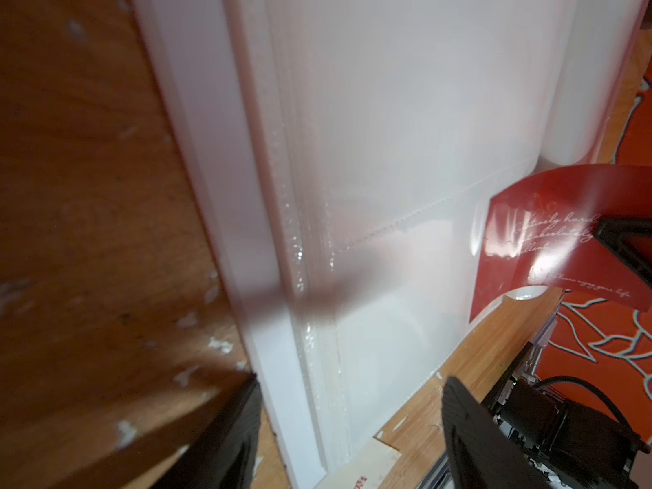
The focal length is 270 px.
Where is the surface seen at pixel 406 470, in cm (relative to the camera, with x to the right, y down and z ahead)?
(7.1, 18.6, 24.0)

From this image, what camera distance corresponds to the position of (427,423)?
0.757ft

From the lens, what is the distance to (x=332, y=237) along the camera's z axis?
0.087 m

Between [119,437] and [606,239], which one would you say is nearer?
[119,437]

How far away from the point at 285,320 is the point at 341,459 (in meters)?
0.109

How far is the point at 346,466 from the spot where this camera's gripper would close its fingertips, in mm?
97

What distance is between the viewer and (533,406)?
1.256 feet

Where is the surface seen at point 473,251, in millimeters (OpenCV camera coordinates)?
(78, 3, 137)

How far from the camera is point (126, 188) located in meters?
0.059

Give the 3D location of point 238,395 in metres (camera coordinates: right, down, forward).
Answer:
(-0.026, 0.043, 0.087)

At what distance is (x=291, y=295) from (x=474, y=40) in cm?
9.5

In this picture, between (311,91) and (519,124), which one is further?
(519,124)

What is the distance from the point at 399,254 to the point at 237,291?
6.0 cm

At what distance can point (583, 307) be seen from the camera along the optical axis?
541 millimetres

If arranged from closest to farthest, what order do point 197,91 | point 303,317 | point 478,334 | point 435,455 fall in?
point 197,91 → point 303,317 → point 478,334 → point 435,455

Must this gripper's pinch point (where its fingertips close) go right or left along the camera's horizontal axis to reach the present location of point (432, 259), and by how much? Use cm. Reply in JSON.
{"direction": "right", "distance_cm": 3.9}

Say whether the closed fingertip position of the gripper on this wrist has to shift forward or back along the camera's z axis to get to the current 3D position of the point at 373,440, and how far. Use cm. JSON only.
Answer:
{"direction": "forward", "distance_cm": 7.5}

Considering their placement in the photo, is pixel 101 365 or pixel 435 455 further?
pixel 435 455

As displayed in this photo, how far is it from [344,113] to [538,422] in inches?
19.87

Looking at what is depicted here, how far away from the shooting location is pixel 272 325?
0.092 m

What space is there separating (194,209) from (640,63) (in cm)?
52.8

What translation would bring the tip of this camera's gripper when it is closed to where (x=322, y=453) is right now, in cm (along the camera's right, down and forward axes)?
(-1.0, 4.9, 4.4)

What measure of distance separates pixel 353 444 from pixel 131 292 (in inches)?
5.61

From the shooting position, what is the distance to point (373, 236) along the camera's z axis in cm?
9.4

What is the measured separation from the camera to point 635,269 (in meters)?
0.173

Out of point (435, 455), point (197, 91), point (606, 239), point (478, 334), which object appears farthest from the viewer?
point (435, 455)

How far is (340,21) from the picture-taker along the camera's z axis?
6.0 cm
